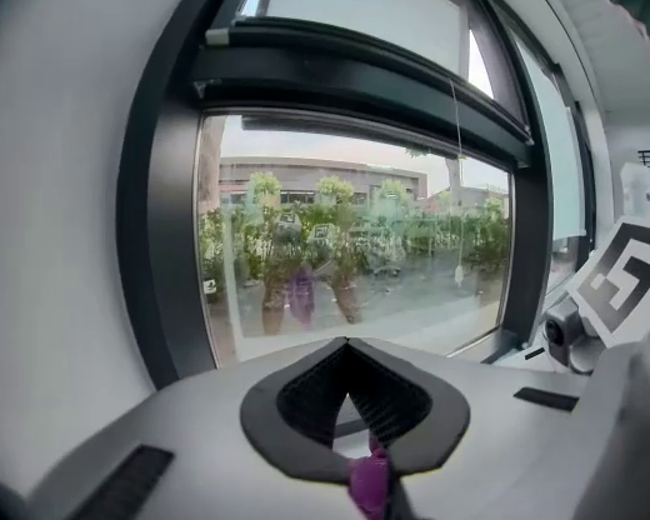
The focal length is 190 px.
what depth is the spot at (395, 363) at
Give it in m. 0.077 m
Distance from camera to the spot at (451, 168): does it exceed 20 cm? yes
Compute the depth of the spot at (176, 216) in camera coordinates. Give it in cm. 20.2 cm
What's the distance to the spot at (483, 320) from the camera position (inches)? 19.6 in
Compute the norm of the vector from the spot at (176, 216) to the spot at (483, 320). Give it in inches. 32.0 in
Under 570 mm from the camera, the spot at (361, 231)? yes
